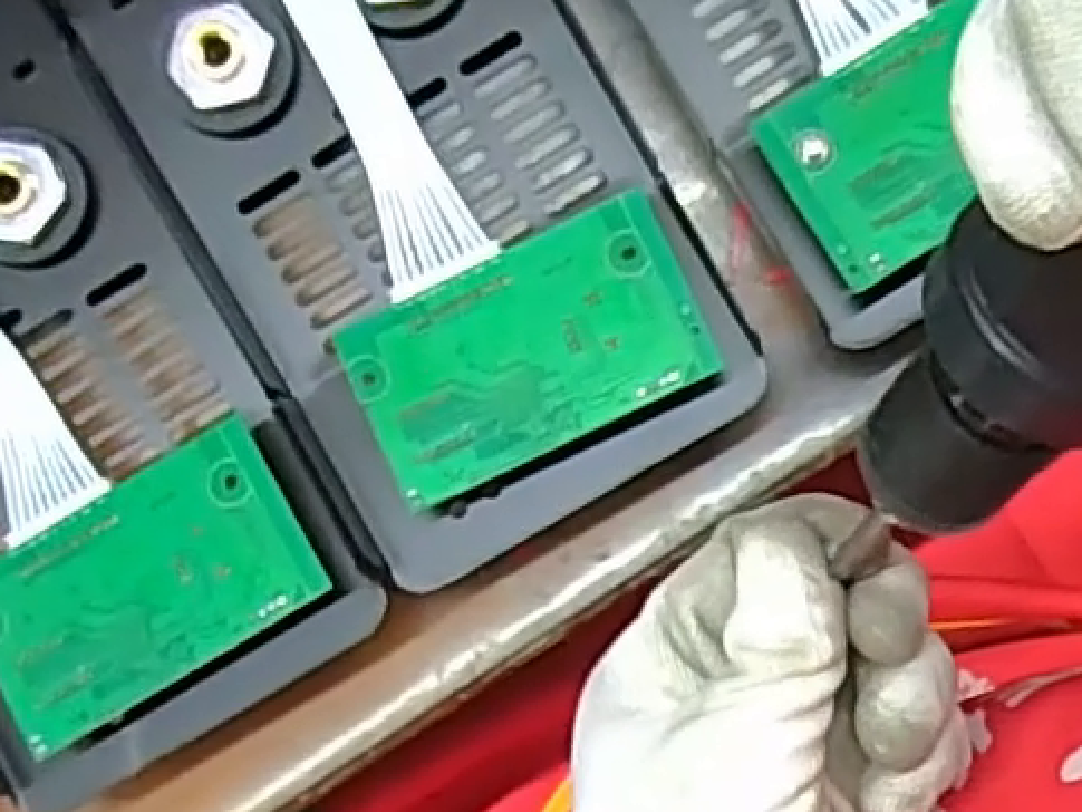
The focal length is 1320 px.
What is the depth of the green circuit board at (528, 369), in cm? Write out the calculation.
Edges: (368, 426), (685, 273)
Physical span ≈ 7.6 cm
Span in the image = √((685 − 368)² + (426 − 273)²) = 352 px
Distance from the camera = focal length × physical span / span in the image = 1320 × 7.6 / 352 = 28.5 cm
